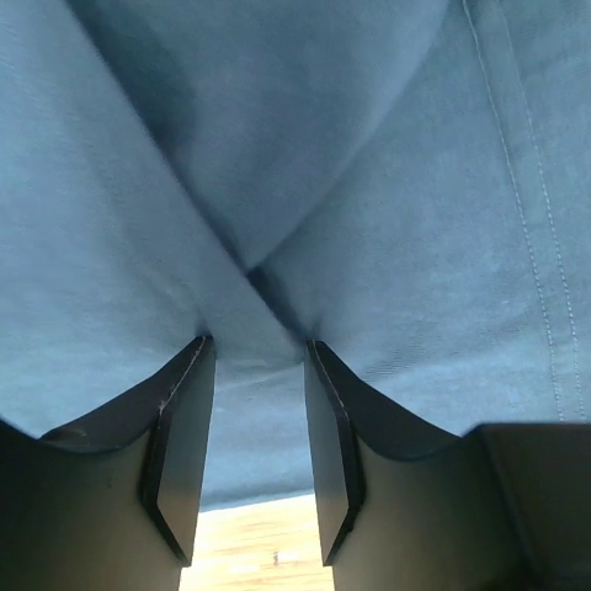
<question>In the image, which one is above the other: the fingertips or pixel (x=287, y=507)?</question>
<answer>The fingertips</answer>
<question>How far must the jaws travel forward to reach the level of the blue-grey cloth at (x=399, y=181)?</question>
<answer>16 millimeters</answer>
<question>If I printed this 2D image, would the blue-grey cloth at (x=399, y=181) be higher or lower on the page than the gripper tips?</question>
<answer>Higher</answer>
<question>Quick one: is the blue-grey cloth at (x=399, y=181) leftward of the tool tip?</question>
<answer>No</answer>
